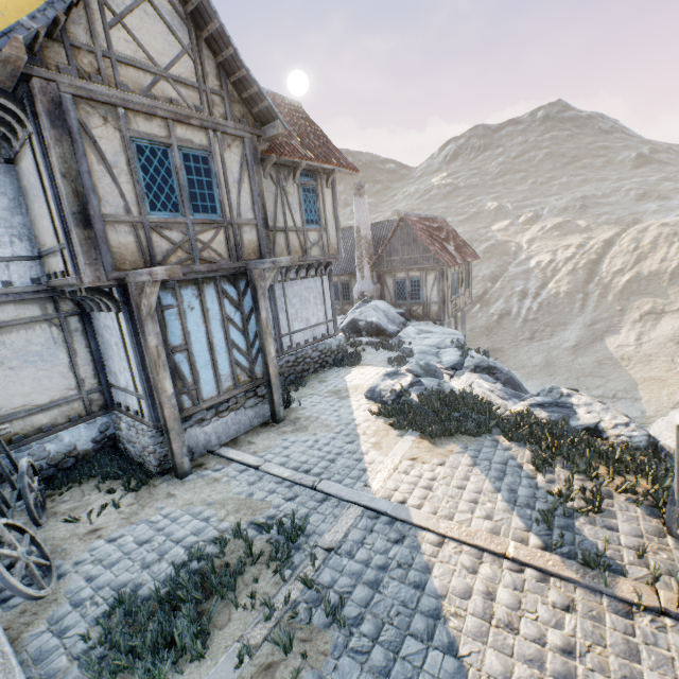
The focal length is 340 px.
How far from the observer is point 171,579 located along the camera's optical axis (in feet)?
14.3

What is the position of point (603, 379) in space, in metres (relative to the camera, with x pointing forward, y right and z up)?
(29.05, 22.56, -3.40)

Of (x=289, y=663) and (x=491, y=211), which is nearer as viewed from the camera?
(x=289, y=663)

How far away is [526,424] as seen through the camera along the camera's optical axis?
715 centimetres

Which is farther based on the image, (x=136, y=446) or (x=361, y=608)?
(x=136, y=446)

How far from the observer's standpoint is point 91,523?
19.0 feet

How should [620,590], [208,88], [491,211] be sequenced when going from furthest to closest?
[491,211] > [208,88] > [620,590]

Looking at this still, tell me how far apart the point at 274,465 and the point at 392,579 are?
3.31m

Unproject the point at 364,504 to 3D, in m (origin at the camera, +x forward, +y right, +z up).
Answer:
(5.50, 0.40, -2.67)

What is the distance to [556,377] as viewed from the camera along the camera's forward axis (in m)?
31.1

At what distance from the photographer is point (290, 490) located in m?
6.13

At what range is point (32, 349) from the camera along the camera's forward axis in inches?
271

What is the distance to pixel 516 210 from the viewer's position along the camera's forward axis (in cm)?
6775

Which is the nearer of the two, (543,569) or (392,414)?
(543,569)

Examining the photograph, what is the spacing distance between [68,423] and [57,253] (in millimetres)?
3719

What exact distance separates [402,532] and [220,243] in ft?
21.7

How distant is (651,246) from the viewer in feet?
132

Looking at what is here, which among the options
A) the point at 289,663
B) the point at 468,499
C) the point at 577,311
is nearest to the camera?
the point at 289,663

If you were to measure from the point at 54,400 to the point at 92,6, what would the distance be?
7.21 m

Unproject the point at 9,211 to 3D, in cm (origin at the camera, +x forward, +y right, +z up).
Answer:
(652, -634, 245)

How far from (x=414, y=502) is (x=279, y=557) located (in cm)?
223

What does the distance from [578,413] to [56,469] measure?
11.2 meters

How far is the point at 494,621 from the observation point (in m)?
3.66
